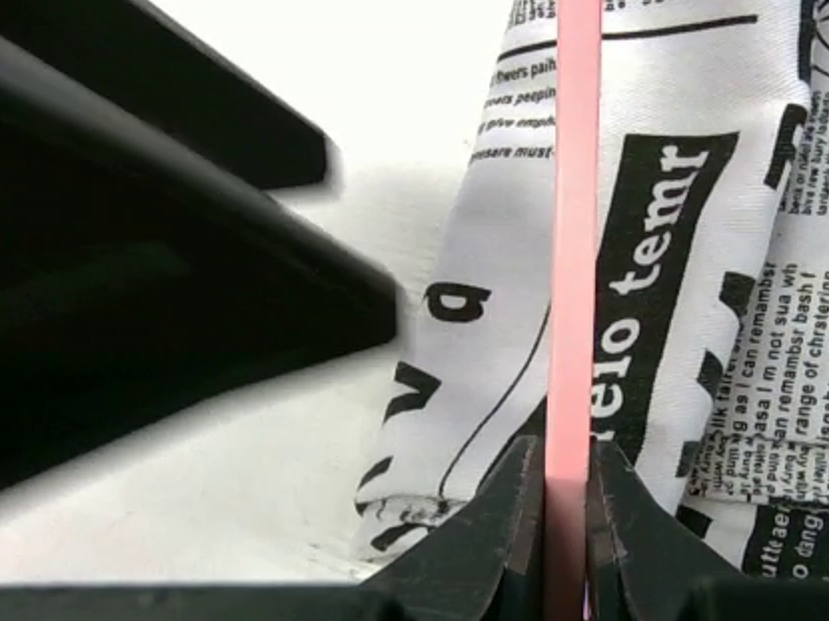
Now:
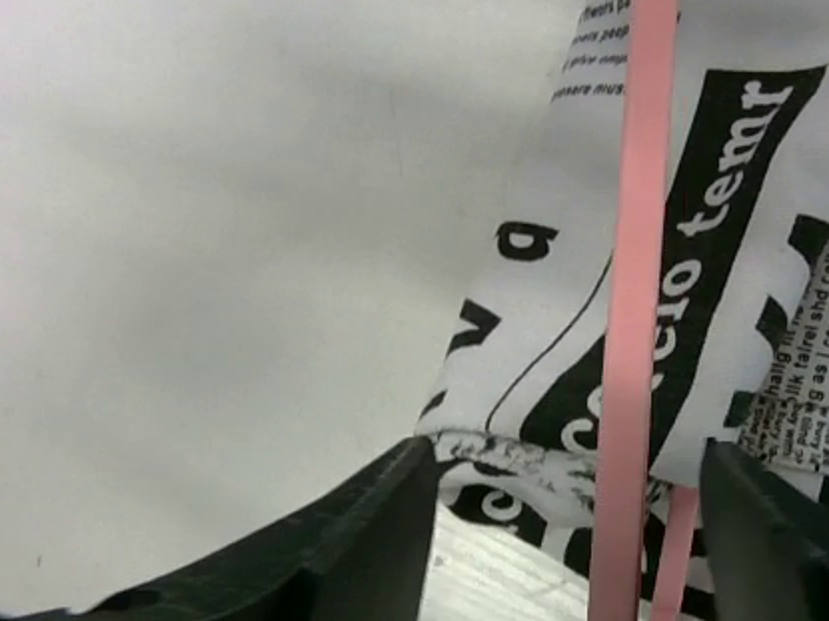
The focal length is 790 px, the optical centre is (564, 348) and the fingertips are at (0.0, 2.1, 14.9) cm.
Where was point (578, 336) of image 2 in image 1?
[523, 395]
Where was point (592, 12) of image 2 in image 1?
[505, 76]
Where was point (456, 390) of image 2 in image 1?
[402, 455]
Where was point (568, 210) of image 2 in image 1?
[499, 271]
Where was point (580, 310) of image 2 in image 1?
[521, 369]
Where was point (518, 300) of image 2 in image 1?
[456, 362]
